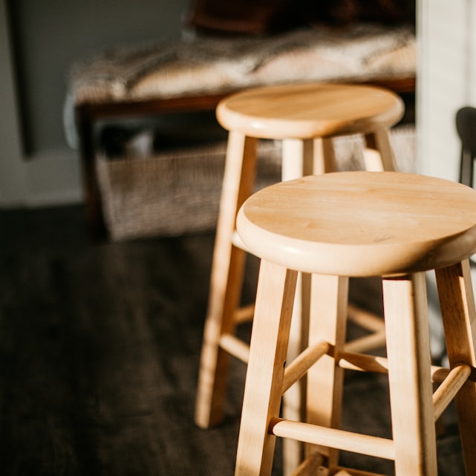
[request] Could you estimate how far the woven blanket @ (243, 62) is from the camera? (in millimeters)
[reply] 2754 mm
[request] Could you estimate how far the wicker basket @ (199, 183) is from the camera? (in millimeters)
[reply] 2791 mm
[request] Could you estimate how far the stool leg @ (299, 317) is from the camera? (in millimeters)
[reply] 1773 mm
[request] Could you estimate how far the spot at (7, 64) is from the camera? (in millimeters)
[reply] 2967 mm
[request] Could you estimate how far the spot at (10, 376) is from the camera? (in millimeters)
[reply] 2140 mm
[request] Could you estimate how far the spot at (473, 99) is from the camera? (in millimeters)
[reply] 1876 mm
